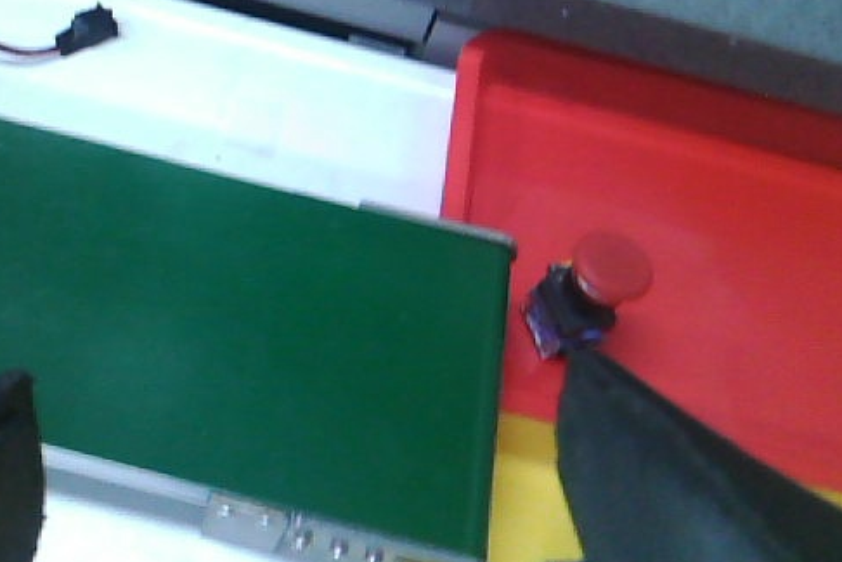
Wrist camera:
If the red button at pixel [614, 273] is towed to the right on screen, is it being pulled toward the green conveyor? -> no
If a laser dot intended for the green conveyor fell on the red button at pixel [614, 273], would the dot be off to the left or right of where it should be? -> right
